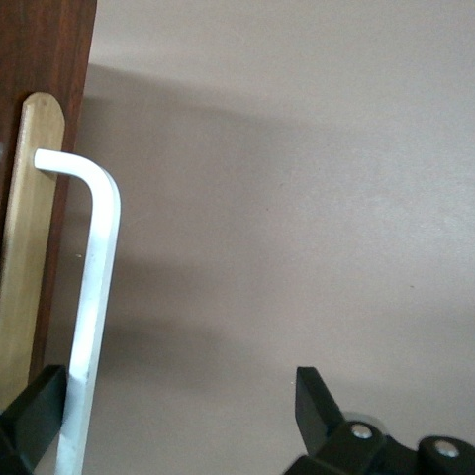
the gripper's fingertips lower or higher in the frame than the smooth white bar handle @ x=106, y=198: lower
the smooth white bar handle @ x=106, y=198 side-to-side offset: 2.4 centimeters left
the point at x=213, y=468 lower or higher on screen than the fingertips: lower
